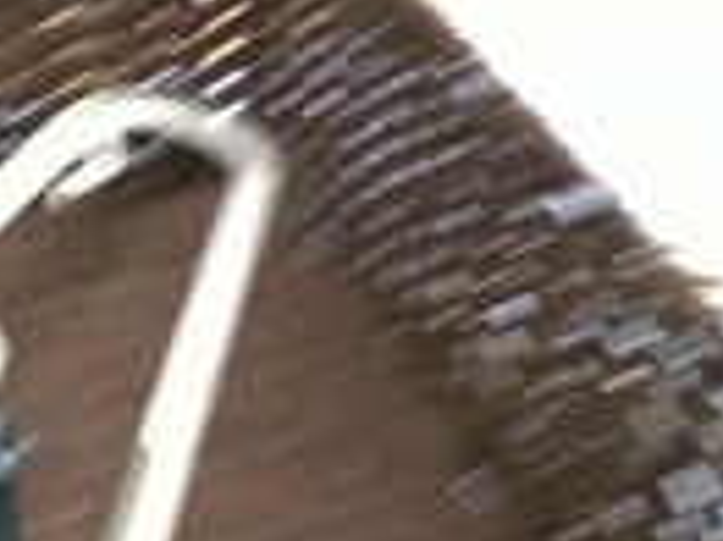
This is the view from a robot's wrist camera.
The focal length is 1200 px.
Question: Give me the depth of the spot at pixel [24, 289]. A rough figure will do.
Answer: Depth: 37 centimeters.

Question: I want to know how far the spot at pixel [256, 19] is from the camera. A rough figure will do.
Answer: The spot at pixel [256, 19] sits about 38 centimeters away.

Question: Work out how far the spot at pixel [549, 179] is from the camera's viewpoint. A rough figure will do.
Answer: Maybe 25 centimeters.

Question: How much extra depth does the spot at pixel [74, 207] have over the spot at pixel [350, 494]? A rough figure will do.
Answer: Close to 8 centimeters.

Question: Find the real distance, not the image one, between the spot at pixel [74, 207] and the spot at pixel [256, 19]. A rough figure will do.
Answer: Somewhere around 8 centimeters.

